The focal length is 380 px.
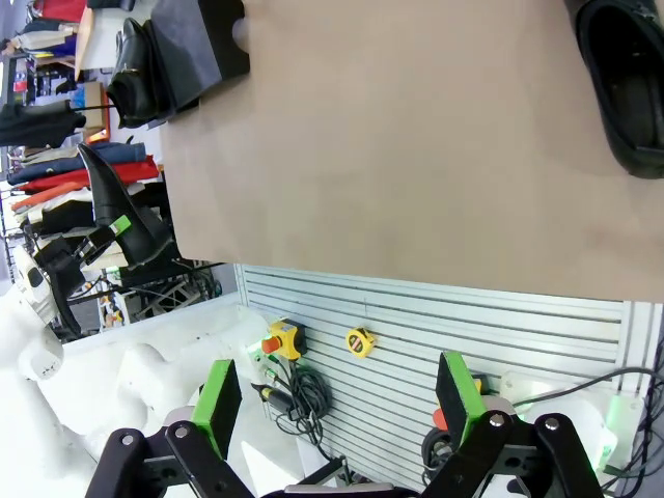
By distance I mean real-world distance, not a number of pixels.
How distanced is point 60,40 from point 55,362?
162.69 inches

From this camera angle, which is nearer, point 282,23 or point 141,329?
point 282,23

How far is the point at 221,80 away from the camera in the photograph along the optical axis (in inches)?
23.33

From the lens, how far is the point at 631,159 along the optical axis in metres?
0.206

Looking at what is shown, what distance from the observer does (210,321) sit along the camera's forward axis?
2.114 m

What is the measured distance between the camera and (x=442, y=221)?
16.84 inches

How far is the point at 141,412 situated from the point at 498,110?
0.936 metres

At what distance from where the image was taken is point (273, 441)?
125.0 cm

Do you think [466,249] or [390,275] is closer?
[466,249]

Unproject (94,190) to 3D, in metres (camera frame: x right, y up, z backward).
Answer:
(-0.434, 0.118, -0.584)

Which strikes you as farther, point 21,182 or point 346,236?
point 21,182

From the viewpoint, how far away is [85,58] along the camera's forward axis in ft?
8.038

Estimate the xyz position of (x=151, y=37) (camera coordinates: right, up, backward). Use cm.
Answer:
(-40.8, 49.0, -68.0)

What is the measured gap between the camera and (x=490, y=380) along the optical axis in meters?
0.567

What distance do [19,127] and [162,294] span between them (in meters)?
2.359

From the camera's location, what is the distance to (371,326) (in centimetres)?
75.1

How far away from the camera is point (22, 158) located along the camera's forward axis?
1.308 meters

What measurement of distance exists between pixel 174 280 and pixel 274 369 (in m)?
2.830

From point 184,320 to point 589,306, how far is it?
208.4 cm

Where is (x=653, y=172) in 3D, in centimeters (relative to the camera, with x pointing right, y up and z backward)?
(23.9, 6.2, -20.3)

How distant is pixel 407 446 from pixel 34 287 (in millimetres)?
781

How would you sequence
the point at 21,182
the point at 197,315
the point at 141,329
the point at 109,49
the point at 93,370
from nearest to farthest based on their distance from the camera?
the point at 21,182 → the point at 93,370 → the point at 141,329 → the point at 197,315 → the point at 109,49

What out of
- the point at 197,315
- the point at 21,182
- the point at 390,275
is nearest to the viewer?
the point at 390,275
